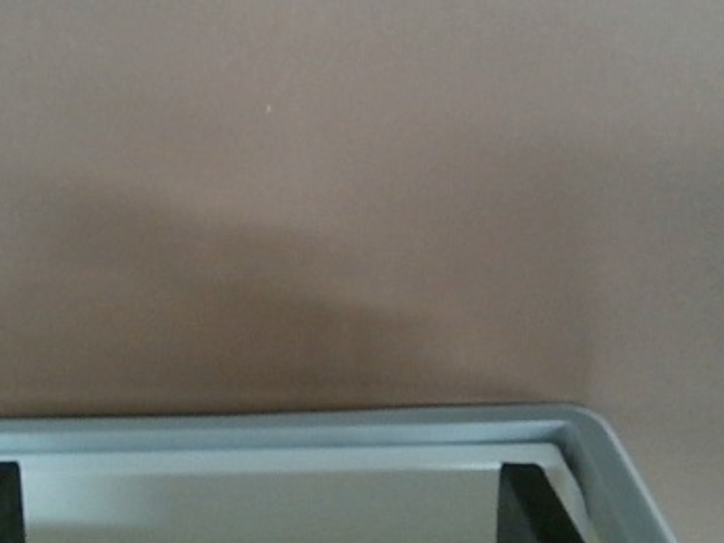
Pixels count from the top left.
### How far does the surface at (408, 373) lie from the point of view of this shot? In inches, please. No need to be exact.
Approximately 12 inches.

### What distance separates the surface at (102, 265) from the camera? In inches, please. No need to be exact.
Approximately 11 inches.

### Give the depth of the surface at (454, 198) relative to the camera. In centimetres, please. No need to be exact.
Approximately 27 centimetres.

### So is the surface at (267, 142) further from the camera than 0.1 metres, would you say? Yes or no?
Yes.

